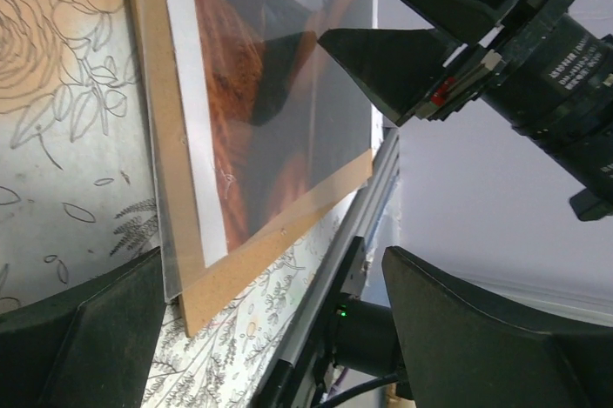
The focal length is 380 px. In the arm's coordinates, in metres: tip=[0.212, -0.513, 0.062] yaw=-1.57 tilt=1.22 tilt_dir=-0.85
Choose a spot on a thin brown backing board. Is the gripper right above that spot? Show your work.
Thin brown backing board: pixel (214, 284)
Where the gripper would land: (197, 236)
Gap right in the image ≈ 0.010 m
Gap up in the image ≈ -0.026 m
Image right, in the arm's axes = (cos(yaw), sin(yaw)) = (cos(-1.57), sin(-1.57)) = (0.001, -1.000)
Image up, in the arm's axes = (-sin(yaw), cos(yaw)) = (1.000, 0.001)
Move = gap right * image right + gap up * image up = 0.010 * (0.001, -1.000) + (-0.026) * (1.000, 0.001) = (-0.026, -0.010) m
New position = tip + move = (0.212, -0.513) + (-0.026, -0.010) = (0.186, -0.523) m
Length of the move = sqrt((-0.026)^2 + (-0.010)^2) = 0.028 m
Lined up (within 0.02 m)? 0.028 >= 0.02, so no
